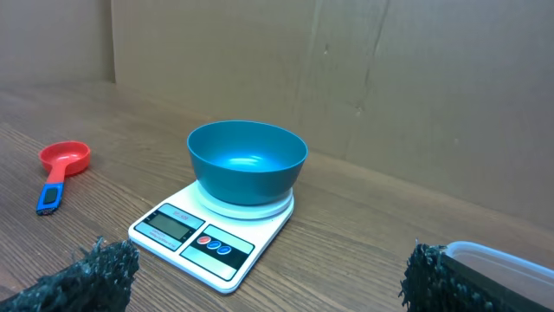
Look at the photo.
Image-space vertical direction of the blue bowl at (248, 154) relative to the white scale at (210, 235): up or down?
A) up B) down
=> A) up
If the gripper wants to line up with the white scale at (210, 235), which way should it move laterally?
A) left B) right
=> A) left
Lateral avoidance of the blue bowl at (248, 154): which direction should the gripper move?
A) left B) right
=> B) right
